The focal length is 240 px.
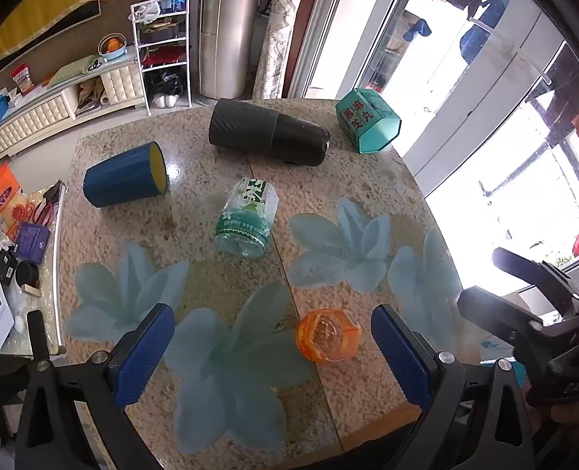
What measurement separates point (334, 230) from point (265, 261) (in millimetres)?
111

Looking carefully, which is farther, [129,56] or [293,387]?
[129,56]

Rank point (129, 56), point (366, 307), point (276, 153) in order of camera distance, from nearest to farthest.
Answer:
point (366, 307) < point (276, 153) < point (129, 56)

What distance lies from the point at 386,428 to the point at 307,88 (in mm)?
1837

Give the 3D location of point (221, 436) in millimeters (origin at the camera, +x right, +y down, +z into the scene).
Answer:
(-76, 237, 200)

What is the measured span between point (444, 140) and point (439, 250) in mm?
453

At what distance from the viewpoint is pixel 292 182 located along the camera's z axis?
0.36 m

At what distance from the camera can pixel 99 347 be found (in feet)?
0.67

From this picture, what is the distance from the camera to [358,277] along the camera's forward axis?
0.32 meters

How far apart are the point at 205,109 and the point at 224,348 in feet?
1.34

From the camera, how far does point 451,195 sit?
2.238 ft

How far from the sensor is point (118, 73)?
983mm

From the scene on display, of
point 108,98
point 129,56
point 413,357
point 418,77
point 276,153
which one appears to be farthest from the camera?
point 418,77

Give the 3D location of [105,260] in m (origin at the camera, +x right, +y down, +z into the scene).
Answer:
(-0.243, 0.034, 0.250)

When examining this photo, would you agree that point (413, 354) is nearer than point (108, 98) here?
Yes

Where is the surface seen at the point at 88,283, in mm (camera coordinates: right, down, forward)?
(-265, 64, 231)

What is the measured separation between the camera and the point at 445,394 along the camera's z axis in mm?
49

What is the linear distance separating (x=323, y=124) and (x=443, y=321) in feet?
1.40

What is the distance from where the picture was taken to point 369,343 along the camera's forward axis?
0.942 ft

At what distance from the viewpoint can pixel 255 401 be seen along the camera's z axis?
0.23 m

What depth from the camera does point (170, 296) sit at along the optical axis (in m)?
0.26

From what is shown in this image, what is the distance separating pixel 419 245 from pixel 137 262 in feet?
1.43

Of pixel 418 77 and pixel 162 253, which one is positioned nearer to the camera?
pixel 162 253
